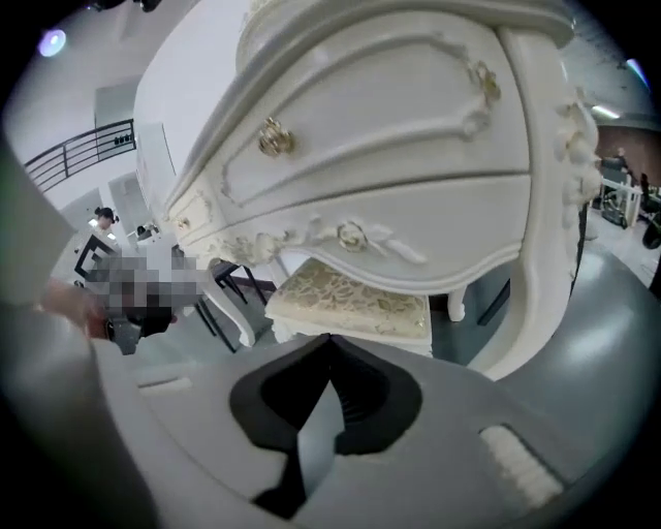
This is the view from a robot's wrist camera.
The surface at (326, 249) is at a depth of 0.164 m.
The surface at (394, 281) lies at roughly 0.139 m from the camera.
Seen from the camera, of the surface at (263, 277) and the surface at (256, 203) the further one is the surface at (263, 277).
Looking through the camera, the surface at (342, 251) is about 0.152 m away.
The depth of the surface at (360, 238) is 0.125 m.
